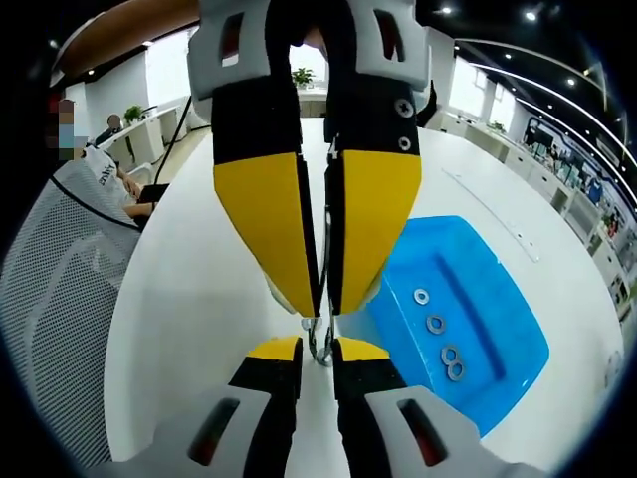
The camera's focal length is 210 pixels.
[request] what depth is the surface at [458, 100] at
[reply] 119.2 in.
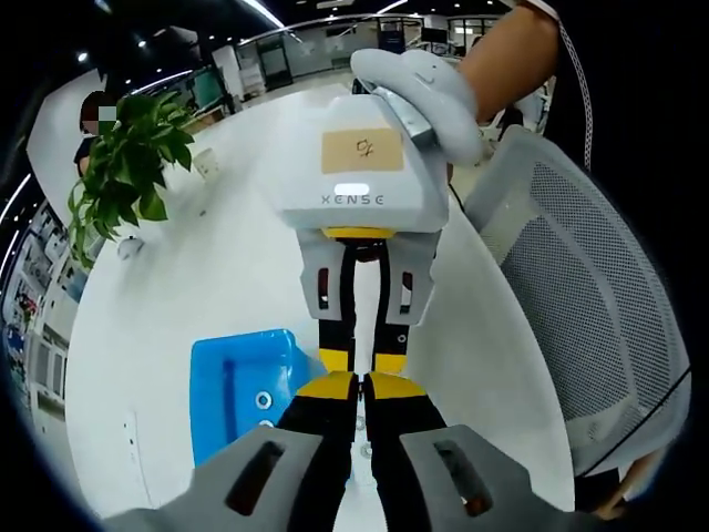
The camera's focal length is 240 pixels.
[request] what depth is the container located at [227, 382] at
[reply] 8.4 in.
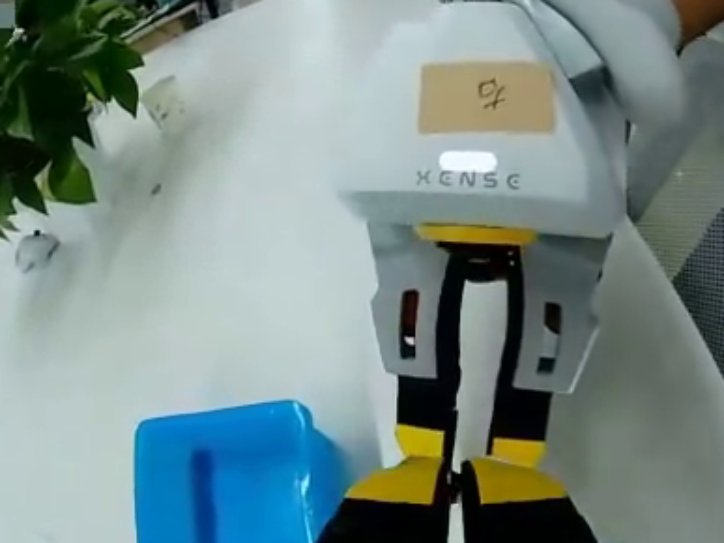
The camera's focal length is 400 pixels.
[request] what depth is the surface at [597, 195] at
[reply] 2.4 in.
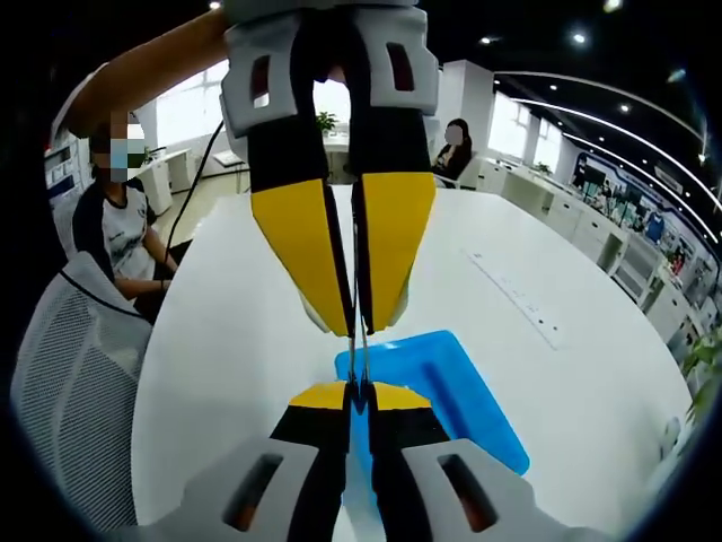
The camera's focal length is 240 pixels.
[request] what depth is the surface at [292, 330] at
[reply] 11.0 in.
